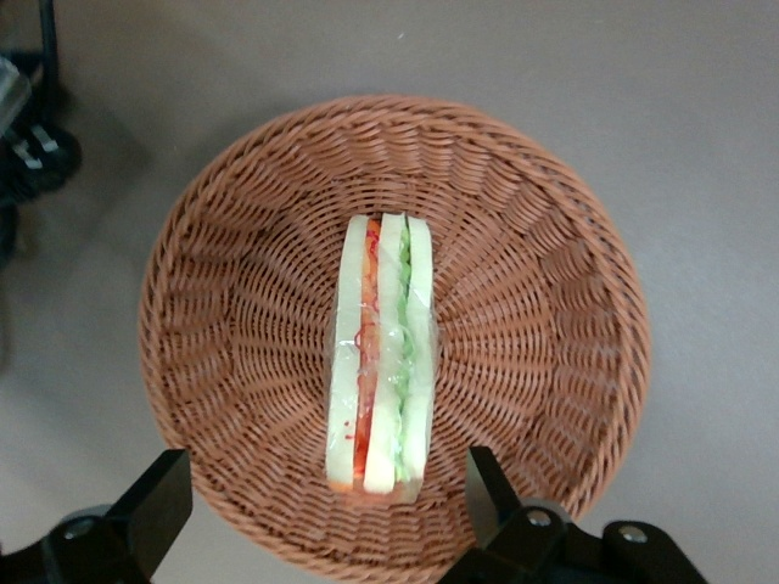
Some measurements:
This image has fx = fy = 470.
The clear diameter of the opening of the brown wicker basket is 0.269m.
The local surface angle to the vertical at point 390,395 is 47°.
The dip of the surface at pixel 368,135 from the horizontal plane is 59°.
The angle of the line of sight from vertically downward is 12°.
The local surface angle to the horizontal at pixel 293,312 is 5°.
